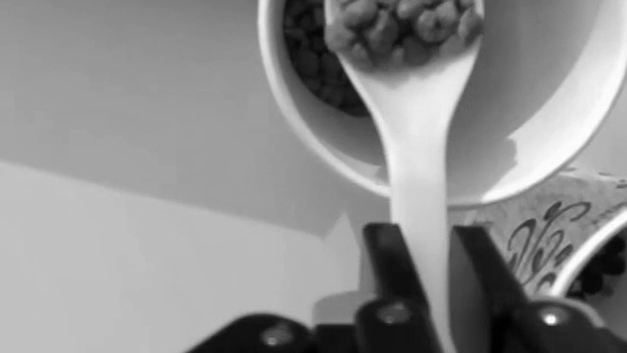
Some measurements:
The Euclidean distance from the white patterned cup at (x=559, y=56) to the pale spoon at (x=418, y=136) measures 4.5 centimetres.
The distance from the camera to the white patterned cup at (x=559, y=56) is 19.9 centimetres.
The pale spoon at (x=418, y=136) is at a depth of 17.9 centimetres.
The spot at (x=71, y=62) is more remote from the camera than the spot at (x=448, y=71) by 11.1 centimetres.
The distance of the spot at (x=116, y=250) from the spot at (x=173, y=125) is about 5.2 centimetres.
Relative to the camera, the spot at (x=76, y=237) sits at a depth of 30.3 centimetres.
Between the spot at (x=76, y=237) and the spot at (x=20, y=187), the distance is 2.8 centimetres.
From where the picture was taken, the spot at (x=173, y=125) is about 30.0 centimetres away.
